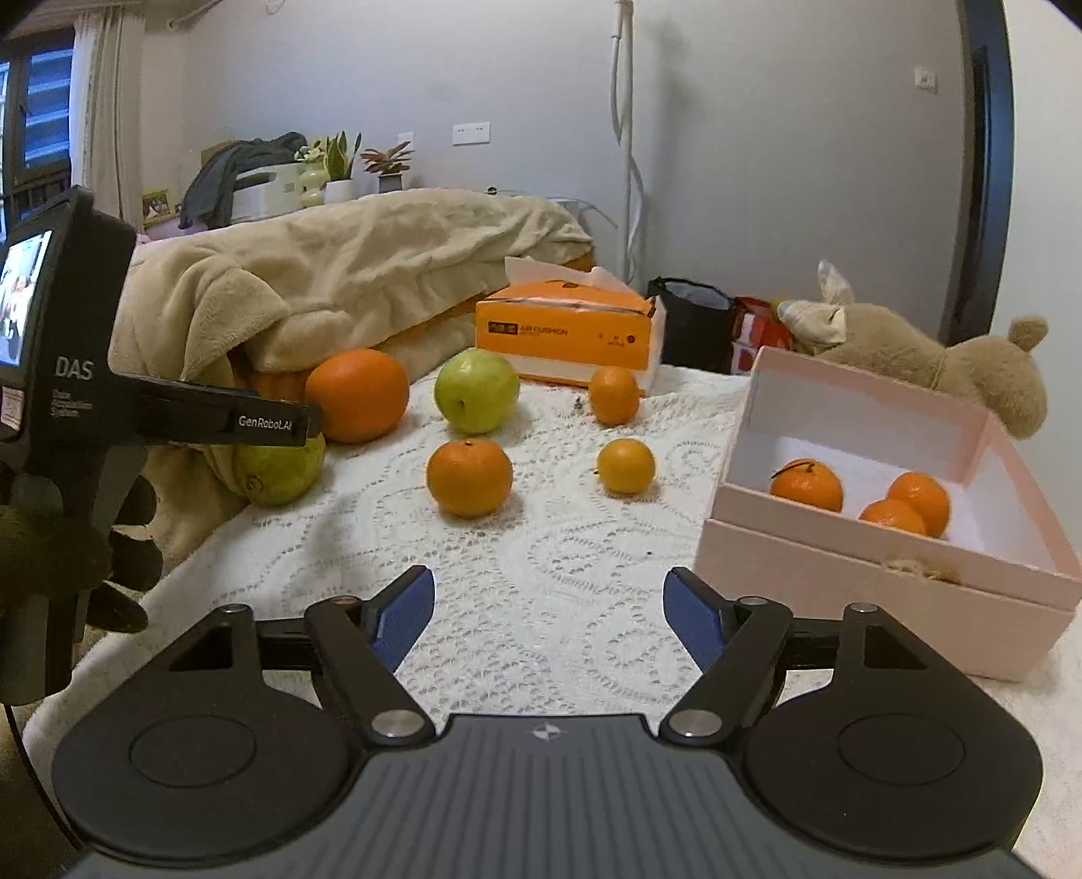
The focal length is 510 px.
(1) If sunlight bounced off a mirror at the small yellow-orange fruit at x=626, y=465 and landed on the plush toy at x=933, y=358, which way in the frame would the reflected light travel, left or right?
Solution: right
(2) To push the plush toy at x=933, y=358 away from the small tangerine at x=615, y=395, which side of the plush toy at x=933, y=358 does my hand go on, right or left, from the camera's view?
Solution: left
